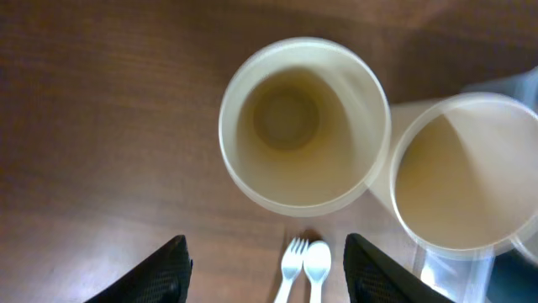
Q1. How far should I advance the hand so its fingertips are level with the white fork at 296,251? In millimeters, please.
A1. roughly 174 millimeters

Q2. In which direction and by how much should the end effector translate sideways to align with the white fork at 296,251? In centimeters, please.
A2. right 3.2 centimeters

